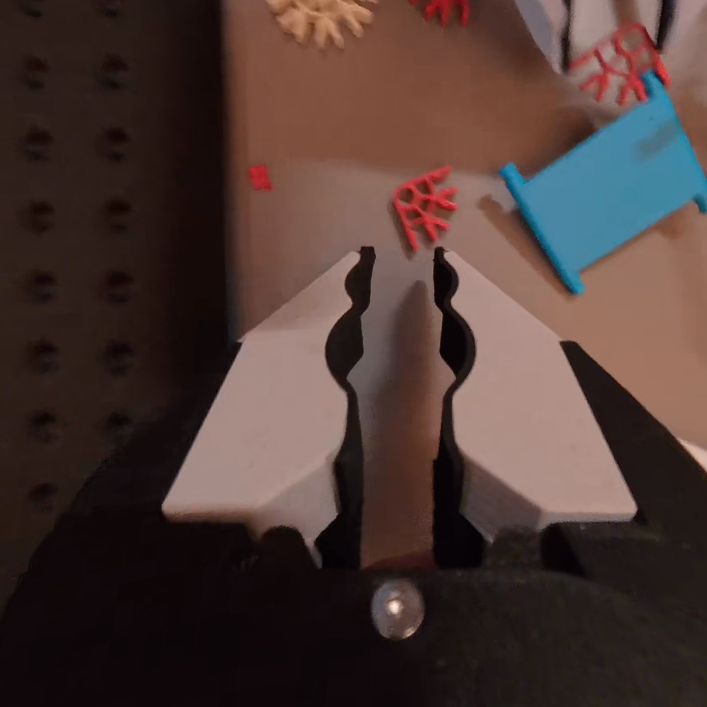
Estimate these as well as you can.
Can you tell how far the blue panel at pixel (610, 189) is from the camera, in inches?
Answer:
5.5 in.
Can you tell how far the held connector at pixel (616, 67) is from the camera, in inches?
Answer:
5.3 in.
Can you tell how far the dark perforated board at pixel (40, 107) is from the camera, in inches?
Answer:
5.6 in.
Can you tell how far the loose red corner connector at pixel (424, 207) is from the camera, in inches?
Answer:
6.3 in.
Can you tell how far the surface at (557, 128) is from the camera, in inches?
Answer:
6.1 in.
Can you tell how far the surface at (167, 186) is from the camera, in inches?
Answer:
5.8 in.
